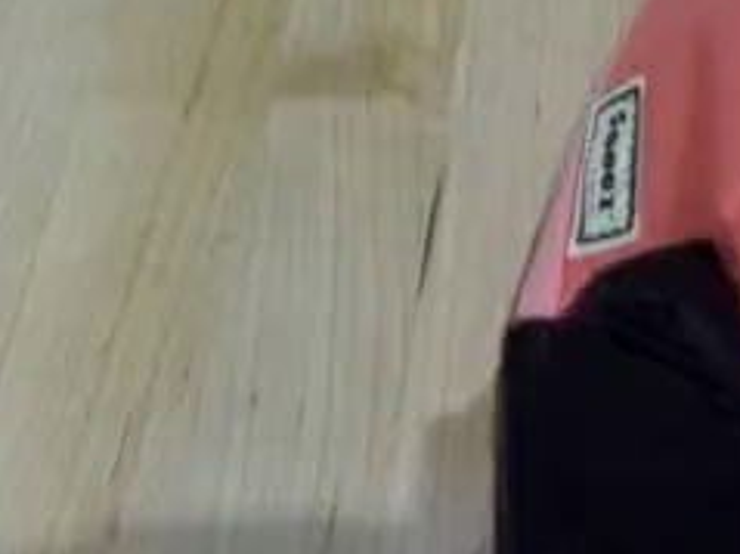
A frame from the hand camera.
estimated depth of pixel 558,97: 29 cm
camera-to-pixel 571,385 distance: 12 cm
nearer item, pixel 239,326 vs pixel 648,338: pixel 648,338
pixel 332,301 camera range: 27 cm
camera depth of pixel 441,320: 27 cm
